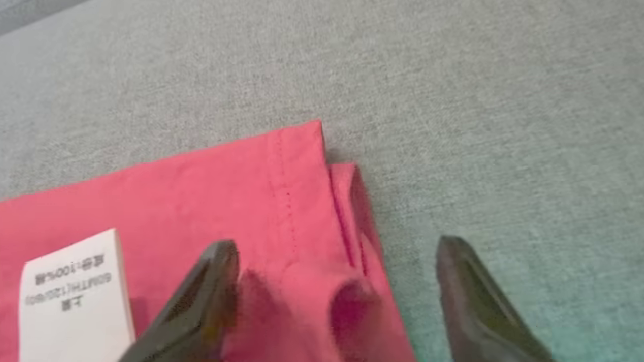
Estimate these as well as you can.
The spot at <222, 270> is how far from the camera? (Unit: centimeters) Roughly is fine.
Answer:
Approx. 10 cm
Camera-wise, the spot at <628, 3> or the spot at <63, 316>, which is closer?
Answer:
The spot at <63, 316>
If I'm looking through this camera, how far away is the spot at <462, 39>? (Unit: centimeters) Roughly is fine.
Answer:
Approx. 18 cm
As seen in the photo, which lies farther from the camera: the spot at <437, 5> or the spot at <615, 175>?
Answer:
The spot at <437, 5>
